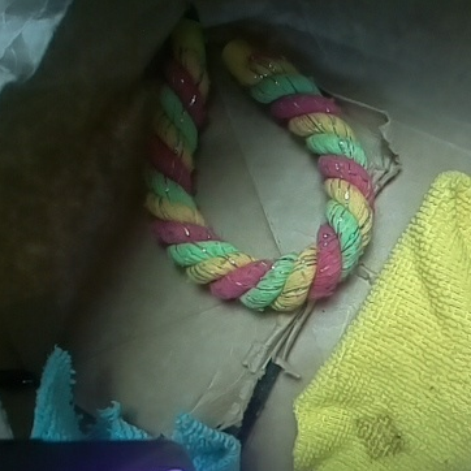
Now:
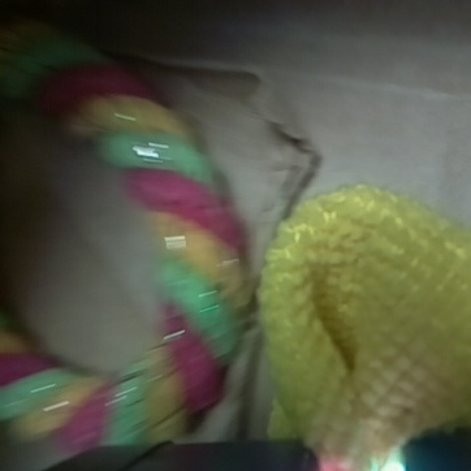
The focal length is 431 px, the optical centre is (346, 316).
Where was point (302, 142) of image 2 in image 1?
[397, 157]
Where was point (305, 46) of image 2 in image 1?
[409, 110]
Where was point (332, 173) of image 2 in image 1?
[405, 181]
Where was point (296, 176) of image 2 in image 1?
[386, 176]
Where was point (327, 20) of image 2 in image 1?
[425, 100]
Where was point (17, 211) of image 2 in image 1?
[212, 150]
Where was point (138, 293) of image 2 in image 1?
[272, 217]
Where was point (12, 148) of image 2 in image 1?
[221, 114]
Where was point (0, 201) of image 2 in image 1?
[203, 141]
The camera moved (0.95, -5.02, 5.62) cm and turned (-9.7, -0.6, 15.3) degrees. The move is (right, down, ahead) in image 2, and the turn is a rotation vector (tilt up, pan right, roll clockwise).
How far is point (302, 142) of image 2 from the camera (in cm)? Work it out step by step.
Same point in image 1: (397, 157)
Lens distortion: small
With the camera's turn undone = (397, 157) rotated by (9.7, 0.6, -15.3) degrees = (348, 59)
Shift in y = 59 - 142 = -83 px
Pixels from centre = 59 - 316 = -257 px
Depth = (focal length * move down - pixels from centre * move ahead) / shift = (431 * (-5.02) - (-257) * 5.62) / (-83) = (-2163.62 - (-1444.34)) / (-83) = -719.28 / (-83) = 8.7 cm
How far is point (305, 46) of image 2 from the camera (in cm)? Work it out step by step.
Same point in image 1: (409, 110)
Lens distortion: too large to triangulate
Estimated depth: about 9.1 cm
